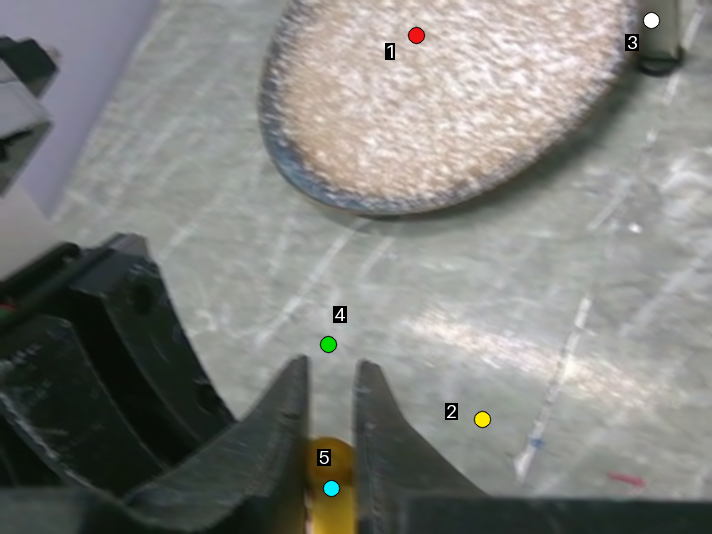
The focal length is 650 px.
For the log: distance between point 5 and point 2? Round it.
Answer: 23 centimeters
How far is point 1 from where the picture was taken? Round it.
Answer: 46 centimeters
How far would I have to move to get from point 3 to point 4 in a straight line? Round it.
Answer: 26 centimeters
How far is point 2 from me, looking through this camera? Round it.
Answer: 35 centimeters
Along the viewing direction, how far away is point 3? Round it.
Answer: 35 centimeters
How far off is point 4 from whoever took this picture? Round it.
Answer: 41 centimeters
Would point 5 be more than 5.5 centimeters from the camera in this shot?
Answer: yes
